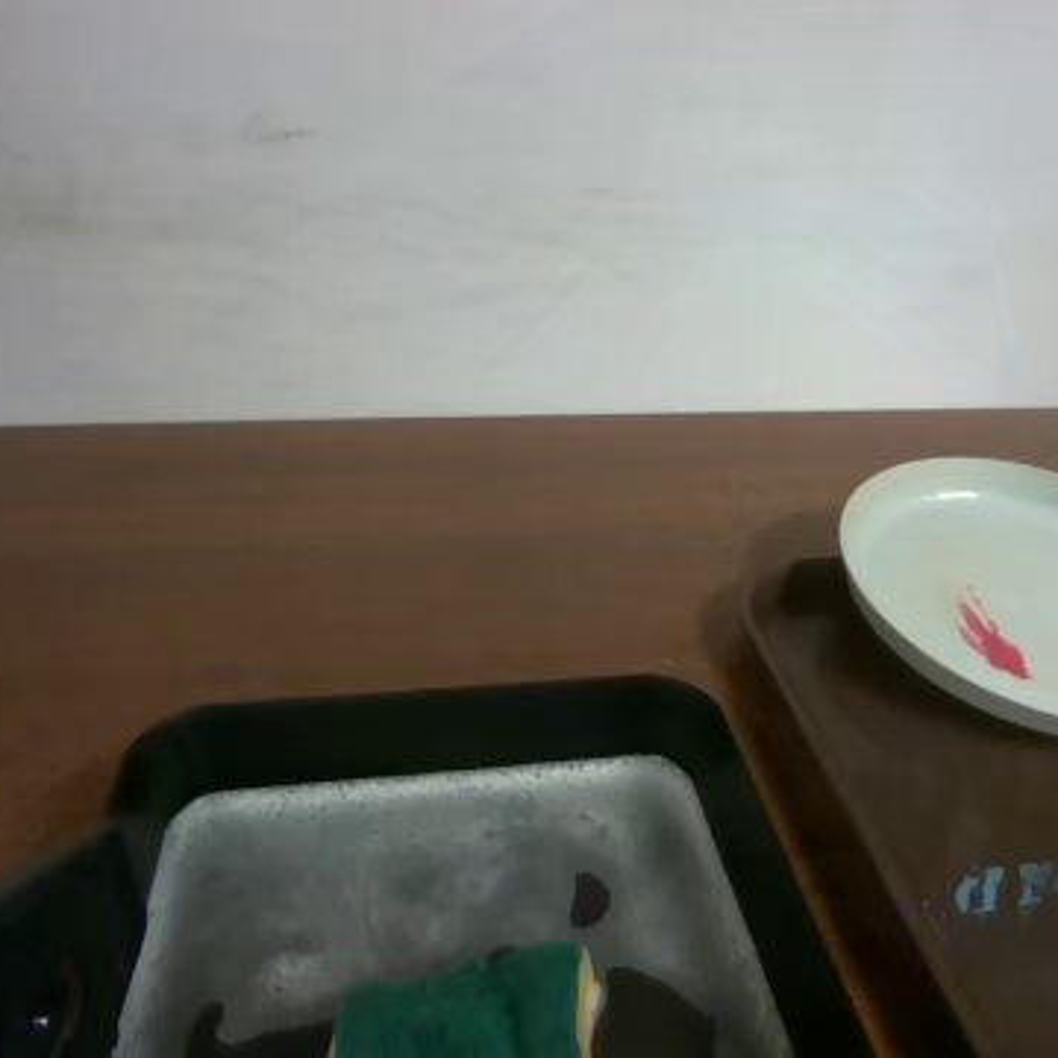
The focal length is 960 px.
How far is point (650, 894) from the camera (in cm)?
29.4
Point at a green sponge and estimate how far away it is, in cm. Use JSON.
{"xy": [506, 1009], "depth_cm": 23.0}
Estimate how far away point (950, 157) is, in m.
0.604
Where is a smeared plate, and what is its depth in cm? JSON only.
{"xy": [1041, 592], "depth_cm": 45.6}
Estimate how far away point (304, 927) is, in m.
0.273
